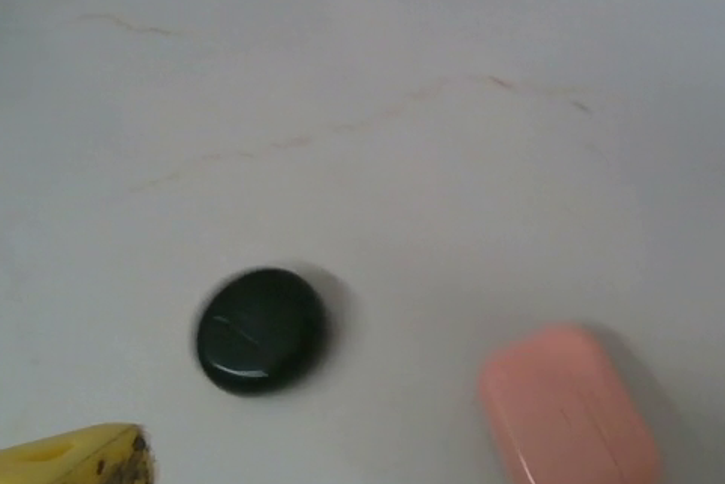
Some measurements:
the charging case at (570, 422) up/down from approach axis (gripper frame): Down 5.5 centimetres
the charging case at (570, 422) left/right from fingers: Right 3.9 centimetres
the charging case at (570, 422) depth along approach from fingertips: 6.6 centimetres
